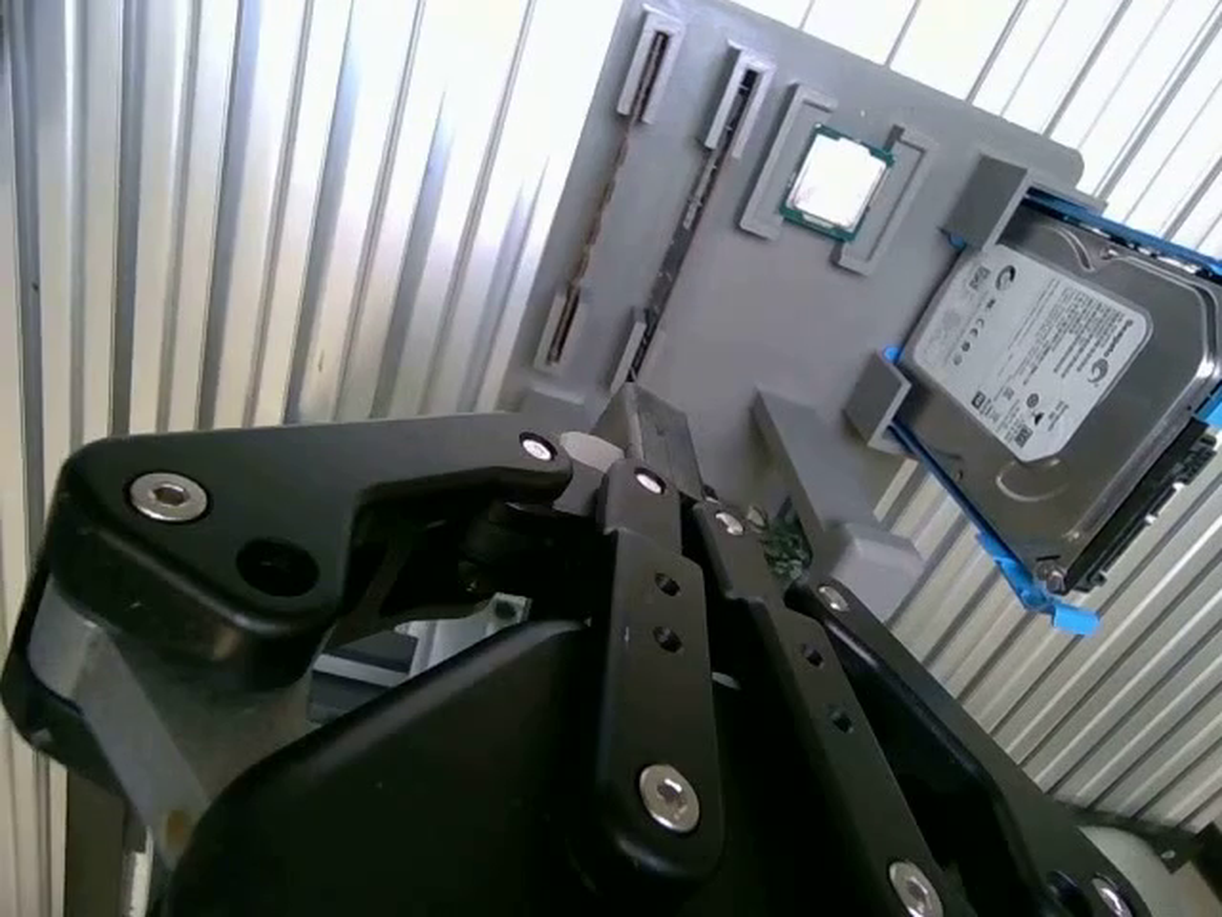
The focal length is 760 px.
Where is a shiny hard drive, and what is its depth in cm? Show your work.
Pixel: (1039, 363)
Edge pixels: (962, 496), (1166, 263)
Apparent size = √((1166 − 962)² + (496 − 263)²) = 310 px
Physical size ≈ 10.0 cm
Depth = focal length × physical size / apparent size = 760 × 10.0 / 310 = 24.5 cm
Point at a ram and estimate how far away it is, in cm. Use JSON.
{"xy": [594, 228], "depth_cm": 32.4}
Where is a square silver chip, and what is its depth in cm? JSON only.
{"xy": [833, 180], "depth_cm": 30.7}
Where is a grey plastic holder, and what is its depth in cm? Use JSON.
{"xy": [762, 325], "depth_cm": 34.8}
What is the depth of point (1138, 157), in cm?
32.4
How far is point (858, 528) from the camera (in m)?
0.254
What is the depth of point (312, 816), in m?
0.056
